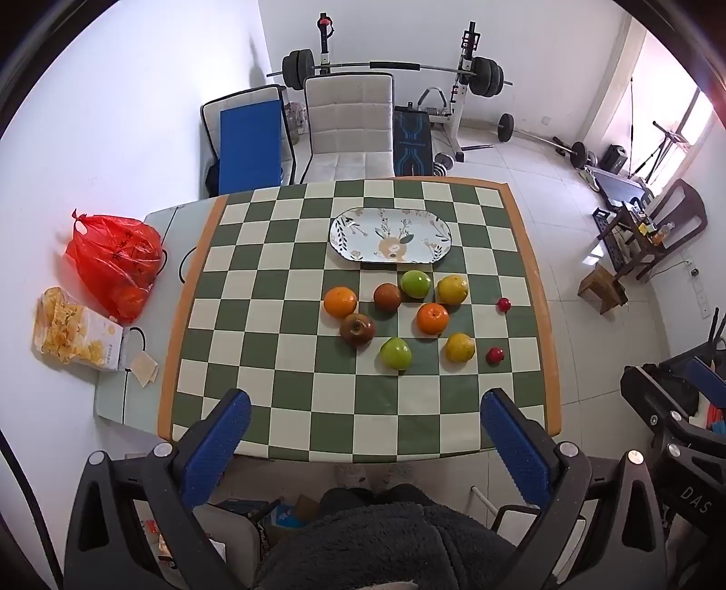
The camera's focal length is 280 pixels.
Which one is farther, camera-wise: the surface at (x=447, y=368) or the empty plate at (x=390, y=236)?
the empty plate at (x=390, y=236)
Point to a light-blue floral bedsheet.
I don't see the light-blue floral bedsheet anywhere in the frame.
